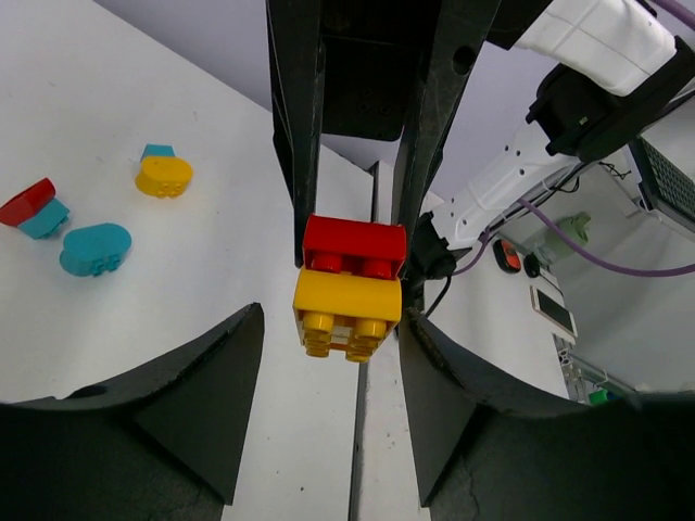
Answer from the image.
What distance separates the surface at (x=315, y=257) from the camera, in metres?

Its depth is about 0.131 meters.

What distance separates the surface at (x=689, y=329) from the camera, in metres?

Its depth is about 1.180 meters.

What distance separates the surface at (x=528, y=319) from the camera, in metres?

Its depth is about 0.924 meters.

What distance separates the surface at (x=593, y=301) from the camera, in metres?

Its depth is about 1.264 meters.

